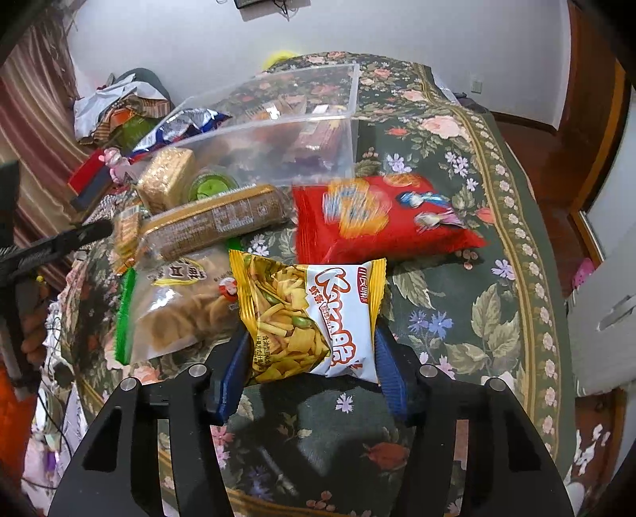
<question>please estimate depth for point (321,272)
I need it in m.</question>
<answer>0.116</answer>
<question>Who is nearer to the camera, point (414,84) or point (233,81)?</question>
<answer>point (414,84)</answer>
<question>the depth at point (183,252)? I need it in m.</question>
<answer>0.162</answer>
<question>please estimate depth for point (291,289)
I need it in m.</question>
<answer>0.111</answer>
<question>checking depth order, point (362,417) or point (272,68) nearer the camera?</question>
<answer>point (362,417)</answer>
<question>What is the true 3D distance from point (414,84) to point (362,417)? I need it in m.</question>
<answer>0.619</answer>
